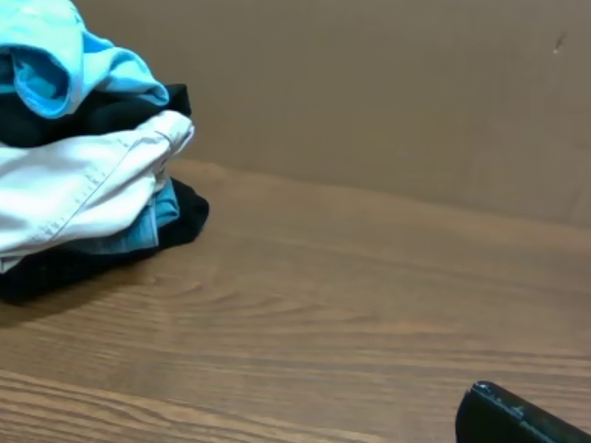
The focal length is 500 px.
The nearer to the camera, of the spot at pixel (287, 277) and the spot at pixel (334, 96), is the spot at pixel (287, 277).
The spot at pixel (274, 297) is at a depth of 0.41 meters.
In camera coordinates, the spot at pixel (341, 104) has a depth of 0.59 meters.
The estimated depth of the spot at pixel (503, 411) from the camera is 0.09 meters.
In the depth comparison of the spot at pixel (442, 317) and the spot at pixel (457, 216), the closer one is the spot at pixel (442, 317).
The distance separating the spot at pixel (334, 96) and the spot at pixel (457, 216) is roughly 0.20 meters.
The real-world distance between the spot at pixel (503, 411) and the spot at pixel (341, 104) is approximately 0.53 meters.
